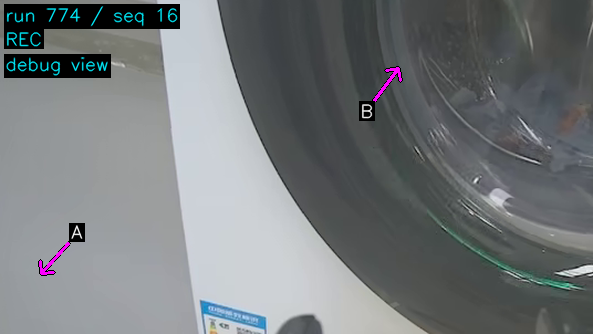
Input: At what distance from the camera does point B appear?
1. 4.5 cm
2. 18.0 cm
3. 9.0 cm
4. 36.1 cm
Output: 4. 36.1 cm
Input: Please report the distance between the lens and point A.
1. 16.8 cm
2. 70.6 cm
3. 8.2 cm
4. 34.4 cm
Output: 2. 70.6 cm
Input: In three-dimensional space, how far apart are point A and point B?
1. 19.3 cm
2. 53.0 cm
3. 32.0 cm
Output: 2. 53.0 cm
